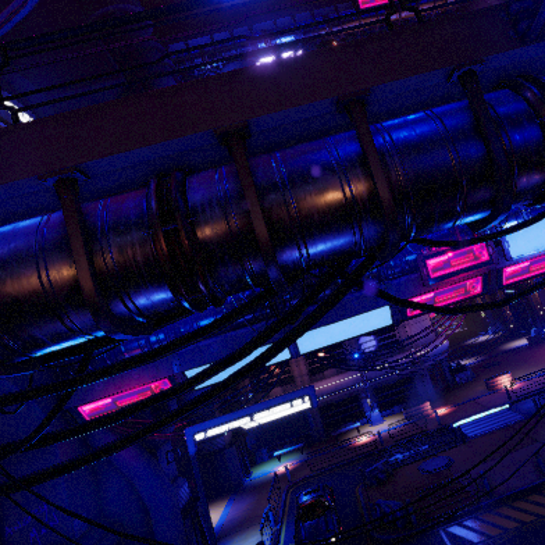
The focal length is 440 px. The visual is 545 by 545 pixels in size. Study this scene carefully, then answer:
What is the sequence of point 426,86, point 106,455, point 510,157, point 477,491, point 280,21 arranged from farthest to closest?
point 280,21
point 477,491
point 106,455
point 426,86
point 510,157

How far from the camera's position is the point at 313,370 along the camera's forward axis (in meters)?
40.7

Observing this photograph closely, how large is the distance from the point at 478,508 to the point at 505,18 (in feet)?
68.0

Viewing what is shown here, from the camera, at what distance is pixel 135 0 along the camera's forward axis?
159ft

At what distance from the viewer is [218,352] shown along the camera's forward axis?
20.7 meters

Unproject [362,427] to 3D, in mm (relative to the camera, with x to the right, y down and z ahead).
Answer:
(7896, 12992, 39011)

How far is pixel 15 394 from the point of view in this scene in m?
6.97

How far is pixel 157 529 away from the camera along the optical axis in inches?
857

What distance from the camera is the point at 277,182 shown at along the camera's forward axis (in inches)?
210

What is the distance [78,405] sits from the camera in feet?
69.2

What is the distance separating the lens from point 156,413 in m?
24.4

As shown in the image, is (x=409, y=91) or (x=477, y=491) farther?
(x=477, y=491)

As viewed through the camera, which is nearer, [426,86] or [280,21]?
[426,86]

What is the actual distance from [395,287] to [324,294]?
131 inches

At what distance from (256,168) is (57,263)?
8.14 feet

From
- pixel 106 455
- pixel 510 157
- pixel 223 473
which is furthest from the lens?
pixel 223 473

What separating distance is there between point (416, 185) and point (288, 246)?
1752mm

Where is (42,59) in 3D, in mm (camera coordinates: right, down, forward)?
(-21631, -20640, 44129)

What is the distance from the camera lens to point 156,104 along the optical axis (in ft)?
17.2

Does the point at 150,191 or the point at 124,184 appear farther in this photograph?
the point at 124,184

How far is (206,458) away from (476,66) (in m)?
35.5

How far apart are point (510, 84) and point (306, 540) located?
21266 mm

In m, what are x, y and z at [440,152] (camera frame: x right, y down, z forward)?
(2.09, -1.51, 5.17)
